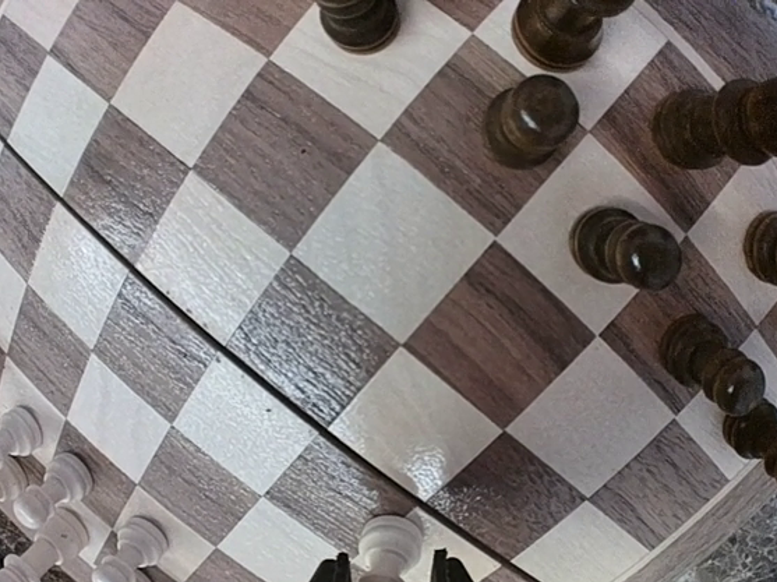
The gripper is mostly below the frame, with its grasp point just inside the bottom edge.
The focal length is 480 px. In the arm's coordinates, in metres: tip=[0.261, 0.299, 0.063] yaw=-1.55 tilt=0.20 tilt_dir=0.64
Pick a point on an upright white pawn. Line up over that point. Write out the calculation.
Upright white pawn: at (385, 551)
Where the gripper would land: (390, 578)
Error right in the image ≈ -0.003 m
Error up in the image ≈ -0.002 m
Image right, in the arm's axes = (cos(yaw), sin(yaw)) = (cos(-1.55), sin(-1.55)) = (0.021, -1.000)
Image up, in the arm's axes = (-sin(yaw), cos(yaw)) = (1.000, 0.021)
Move = error right × image right + error up × image up = -0.003 × (0.021, -1.000) + (-0.002) × (1.000, 0.021) = (-0.002, 0.003) m
Goal = tip + move = (0.261, 0.299) + (-0.002, 0.003) = (0.259, 0.302) m
Distance to move = √((-0.002)² + 0.003²) = 0.004 m
Lined up before moving (within 0.02 m)? 0.004 < 0.02, so yes
